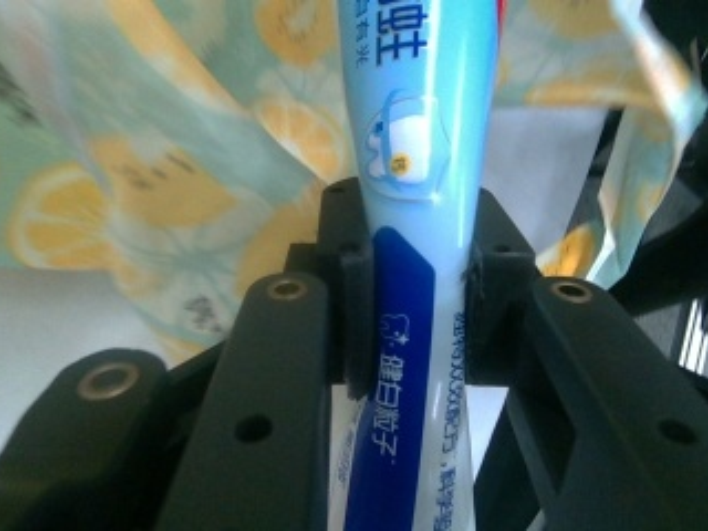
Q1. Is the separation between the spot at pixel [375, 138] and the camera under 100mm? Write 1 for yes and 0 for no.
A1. 1

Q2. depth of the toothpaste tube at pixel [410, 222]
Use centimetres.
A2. Somewhere near 8.6cm.

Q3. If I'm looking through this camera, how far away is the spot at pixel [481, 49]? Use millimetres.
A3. Its depth is about 83mm.

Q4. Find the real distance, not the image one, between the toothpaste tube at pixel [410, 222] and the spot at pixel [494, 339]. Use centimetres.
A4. It comes to 2.7cm.

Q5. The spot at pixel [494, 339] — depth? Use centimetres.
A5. It's about 8.8cm away.

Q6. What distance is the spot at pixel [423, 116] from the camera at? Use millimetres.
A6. Depth: 82mm.

